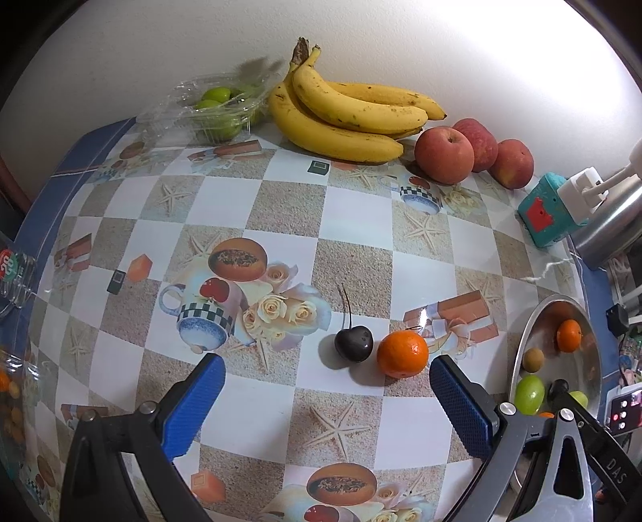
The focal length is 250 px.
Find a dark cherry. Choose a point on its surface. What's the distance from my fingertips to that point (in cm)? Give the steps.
Where the fingertips would meet: at (324, 347), depth ≈ 13.1 cm
Dark cherry: at (353, 343), depth ≈ 16.5 cm
Ahead = object depth − fingertip depth = 16.5 − 13.1 = 3.4 cm
Right of the fingertips ≈ 2.0 cm
Down from the fingertips ≈ 0.7 cm
Total distance = √(ahead² + right² + down²) = √(3.4² + 2.0² + 0.7²) = 4.0 cm
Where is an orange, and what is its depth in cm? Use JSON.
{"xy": [402, 354], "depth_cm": 15.3}
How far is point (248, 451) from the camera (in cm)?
14.5
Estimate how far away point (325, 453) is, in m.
0.150
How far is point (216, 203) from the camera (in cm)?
21.9
